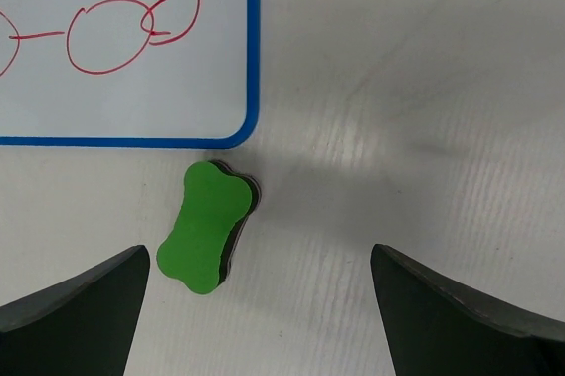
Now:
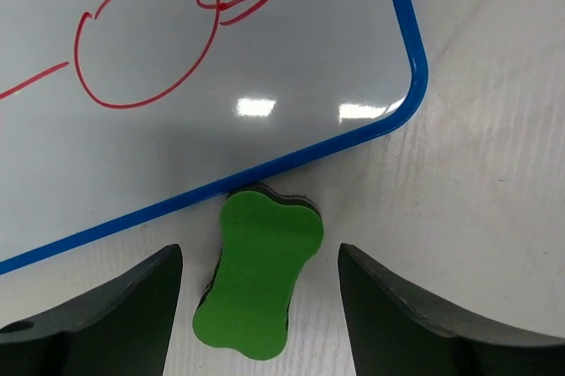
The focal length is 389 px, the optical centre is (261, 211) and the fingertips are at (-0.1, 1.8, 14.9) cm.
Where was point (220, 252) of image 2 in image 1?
[181, 204]
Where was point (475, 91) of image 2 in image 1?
[381, 119]
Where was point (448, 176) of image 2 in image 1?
[358, 181]
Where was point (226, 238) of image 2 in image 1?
[186, 194]
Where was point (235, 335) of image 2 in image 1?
[182, 270]
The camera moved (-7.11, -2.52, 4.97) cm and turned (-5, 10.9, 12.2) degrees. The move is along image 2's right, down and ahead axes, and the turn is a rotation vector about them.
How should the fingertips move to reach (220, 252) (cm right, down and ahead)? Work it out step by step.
Same point in image 1: (181, 204)
Lens distortion: small
With the camera's turn undone = (181, 204) rotated by (5, -10.9, -12.2) degrees = (96, 195)
Parallax in x = 96 - 220 = -124 px
Pixels from centre = 96 - 261 = -165 px
Depth = (focal length * move right - pixels from centre * move ahead) / parallax = (389 * (-7.11) - (-165) * 4.97) / (-124) = (-2765.79 - (-820.05)) / (-124) = -1945.74 / (-124) = 15.7 cm
Right of the camera = (x - centre x) * depth / focal length = (220 - 261) * 15.7 / 389 = -1.7 cm
Down from the camera = (y - centre y) * depth / focal length = (252 - 211) * 15.7 / 389 = 1.7 cm
From the fingertips = (right, down, depth) - fingertips = (-1.7, 1.7, 15.7) - (-0.1, 1.8, 14.9) = (-1.6, -0.1, 0.8) cm
If I closed now, would that point be between the fingertips? maybe
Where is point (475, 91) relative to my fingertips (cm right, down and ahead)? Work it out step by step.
Same point in image 1: (381, 119)
Lens distortion: small
With the camera's turn undone = (381, 119) rotated by (5, -10.9, -12.2) degrees = (281, 71)
Parallax in x = 281 - 475 = -194 px
Pixels from centre = 281 - 261 = 20 px
Depth = (focal length * move right - pixels from centre * move ahead) / parallax = (389 * (-7.11) - 20 * 4.97) / (-194) = (-2765.79 - 99.4) / (-194) = -2865.19 / (-194) = 14.8 cm
Right of the camera = (x - centre x) * depth / focal length = (475 - 261) * 14.8 / 389 = 8.1 cm
Down from the camera = (y - centre y) * depth / focal length = (91 - 211) * 14.8 / 389 = -4.6 cm
From the fingertips = (right, down, depth) - fingertips = (8.1, -4.6, 14.8) - (-0.1, 1.8, 14.9) = (8.2, -6.4, -0.1) cm
If I closed now, would that point be between the fingertips? no
